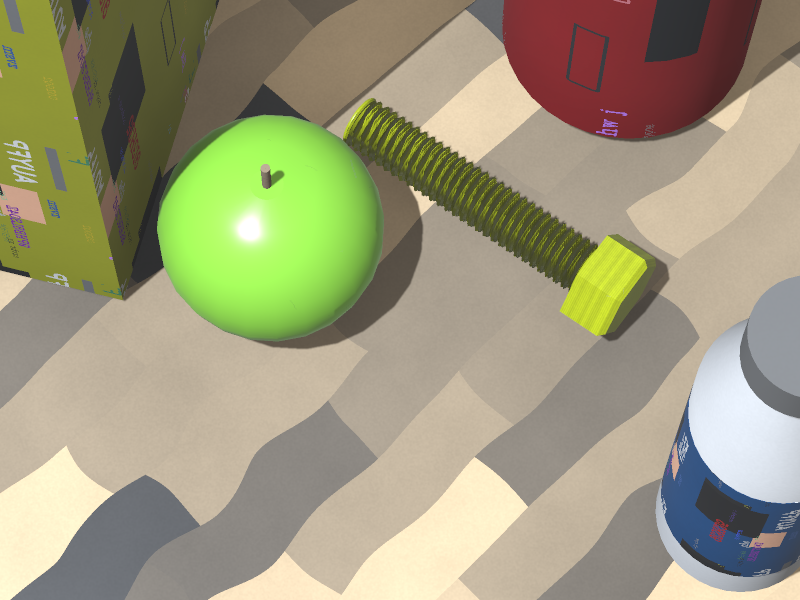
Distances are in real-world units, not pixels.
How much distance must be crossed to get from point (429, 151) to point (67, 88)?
0.485ft

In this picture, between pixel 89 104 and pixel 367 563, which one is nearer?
pixel 89 104

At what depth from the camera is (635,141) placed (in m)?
0.740

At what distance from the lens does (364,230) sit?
681 millimetres

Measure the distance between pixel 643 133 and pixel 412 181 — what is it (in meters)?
0.068

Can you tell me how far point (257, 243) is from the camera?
26.31 inches

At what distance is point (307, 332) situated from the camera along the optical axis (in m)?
0.691

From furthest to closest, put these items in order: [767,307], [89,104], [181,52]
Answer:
1. [181,52]
2. [89,104]
3. [767,307]

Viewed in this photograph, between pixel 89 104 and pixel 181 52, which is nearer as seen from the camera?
pixel 89 104

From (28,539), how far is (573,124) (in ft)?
0.636

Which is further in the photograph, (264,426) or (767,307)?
(264,426)

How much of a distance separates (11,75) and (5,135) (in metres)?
0.036

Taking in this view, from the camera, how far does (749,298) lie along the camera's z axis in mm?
722

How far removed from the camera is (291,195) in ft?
2.201

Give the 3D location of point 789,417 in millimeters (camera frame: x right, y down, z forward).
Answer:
(89, 27, 585)

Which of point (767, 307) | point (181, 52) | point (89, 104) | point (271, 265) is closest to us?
point (767, 307)

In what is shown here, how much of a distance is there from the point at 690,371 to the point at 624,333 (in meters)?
0.021

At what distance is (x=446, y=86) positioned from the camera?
0.746m

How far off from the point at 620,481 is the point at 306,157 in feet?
0.409

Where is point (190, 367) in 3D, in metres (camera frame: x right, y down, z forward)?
(-0.058, 0.019, 0.713)

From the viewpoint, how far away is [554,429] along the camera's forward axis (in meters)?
0.707

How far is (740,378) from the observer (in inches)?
23.25

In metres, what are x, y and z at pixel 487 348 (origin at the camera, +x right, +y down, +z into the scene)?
(0.024, 0.014, 0.715)
